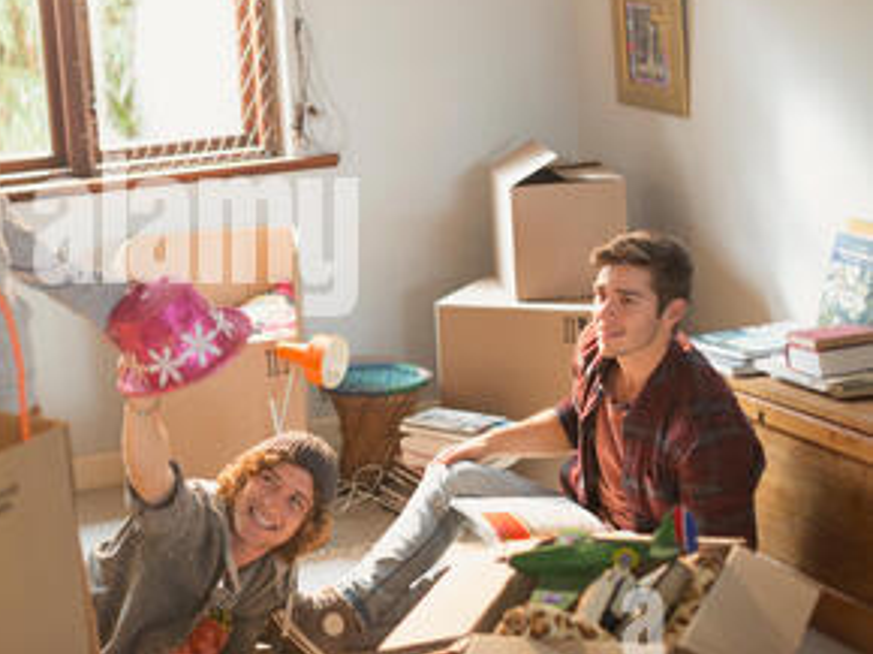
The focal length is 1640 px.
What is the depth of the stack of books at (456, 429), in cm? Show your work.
Edge pixels: (407, 467), (505, 416)
Real size: about 27.9 cm
Size in the image = sqrt((505 - 407)^2 + (467 - 416)^2) = 110 px
Depth = focal length * real size / size in the image = 1640 * 27.9 / 110 = 416.0 cm
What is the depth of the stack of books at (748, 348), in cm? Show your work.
Edge pixels: (692, 342), (794, 327)
Real size: about 23.3 cm
Size in the image = sqrt((794 - 692)^2 + (342 - 327)^2) = 103 px
Depth = focal length * real size / size in the image = 1640 * 23.3 / 103 = 371.0 cm
